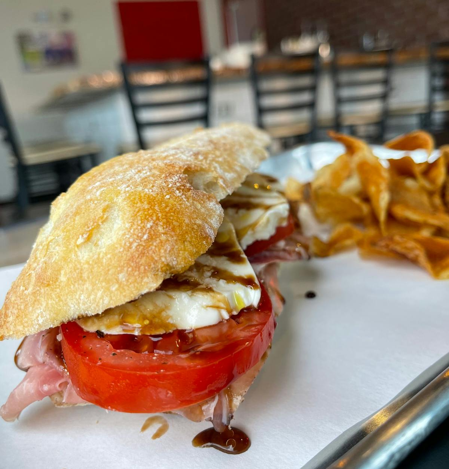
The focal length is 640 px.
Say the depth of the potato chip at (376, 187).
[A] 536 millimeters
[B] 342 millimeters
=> [B]
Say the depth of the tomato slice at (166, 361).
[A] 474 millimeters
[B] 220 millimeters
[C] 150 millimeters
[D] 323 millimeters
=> [B]
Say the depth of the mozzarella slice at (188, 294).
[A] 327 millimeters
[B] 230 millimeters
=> [B]
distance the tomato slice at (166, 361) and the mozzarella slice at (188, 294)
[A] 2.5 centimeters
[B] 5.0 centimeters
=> [A]
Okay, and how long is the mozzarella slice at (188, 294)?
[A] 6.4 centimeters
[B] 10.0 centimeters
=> [A]
